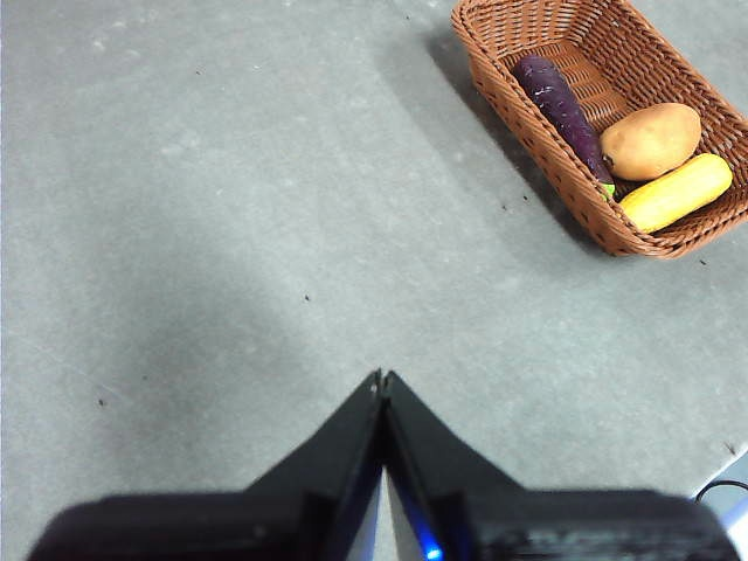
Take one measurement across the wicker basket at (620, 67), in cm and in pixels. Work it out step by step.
Actual span ≈ 16.5 cm
Edges: (535, 161), (678, 53)
Apparent span = √((678 - 535)² + (161 - 53)²) = 179 px
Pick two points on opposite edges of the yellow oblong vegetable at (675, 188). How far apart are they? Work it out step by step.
Actual span ≈ 3.5 cm
Edges: (667, 173), (689, 212)
Apparent span = √((689 - 667)² + (212 - 173)²) = 45 px
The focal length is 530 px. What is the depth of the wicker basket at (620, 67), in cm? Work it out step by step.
Depth = focal length × actual span / apparent span = 530 × 16.5 / 179 = 48.9 cm
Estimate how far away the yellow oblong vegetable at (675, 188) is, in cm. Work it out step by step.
Depth = focal length × actual span / apparent span = 530 × 3.5 / 45 = 41.2 cm
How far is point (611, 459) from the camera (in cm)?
37.0
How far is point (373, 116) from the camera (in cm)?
48.4
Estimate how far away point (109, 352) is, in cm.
34.9
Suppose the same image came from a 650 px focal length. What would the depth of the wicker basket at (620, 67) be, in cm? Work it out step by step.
Depth = focal length × actual span / apparent span = 650 × 16.5 / 179 = 59.9 cm
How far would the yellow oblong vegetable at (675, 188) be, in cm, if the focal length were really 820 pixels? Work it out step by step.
Depth = focal length × actual span / apparent span = 820 × 3.5 / 45 = 63.8 cm
